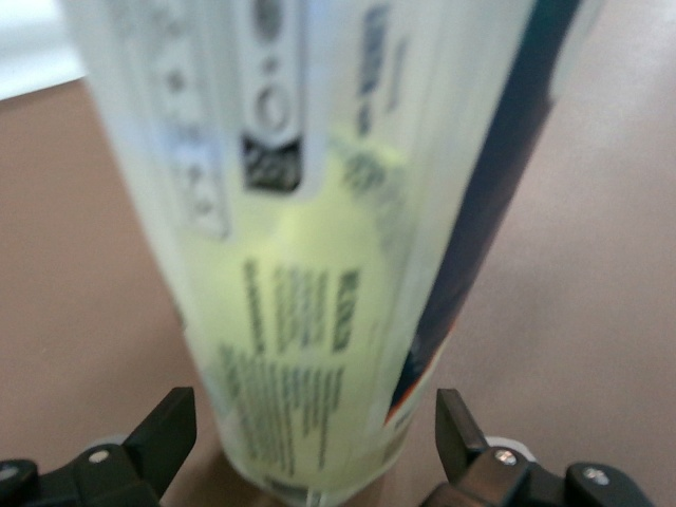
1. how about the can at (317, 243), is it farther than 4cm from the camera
Yes.
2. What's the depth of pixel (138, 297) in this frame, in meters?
Approx. 0.224m.
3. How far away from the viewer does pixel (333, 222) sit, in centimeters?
Approx. 5.0cm.
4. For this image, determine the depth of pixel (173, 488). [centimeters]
Approx. 16.1cm.
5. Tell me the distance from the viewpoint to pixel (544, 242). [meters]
Approx. 0.274m.
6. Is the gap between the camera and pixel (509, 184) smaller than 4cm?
No.
